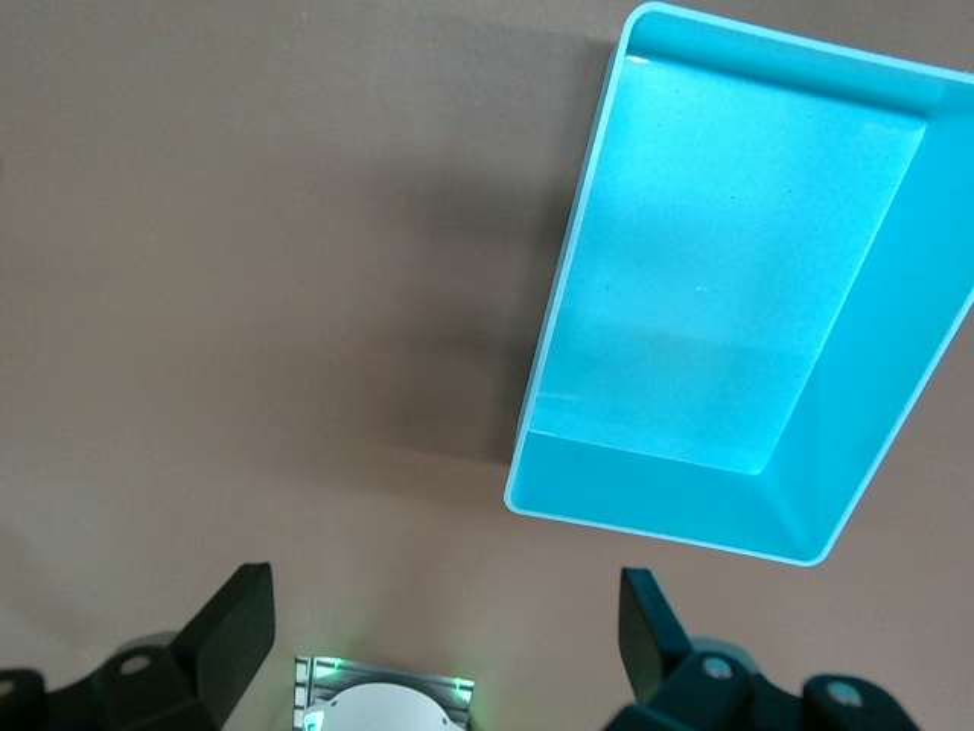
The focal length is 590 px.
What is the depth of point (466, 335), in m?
0.47
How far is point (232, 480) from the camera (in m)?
0.54
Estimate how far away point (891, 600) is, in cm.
57.1
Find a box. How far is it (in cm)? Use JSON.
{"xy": [716, 305], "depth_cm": 45.4}
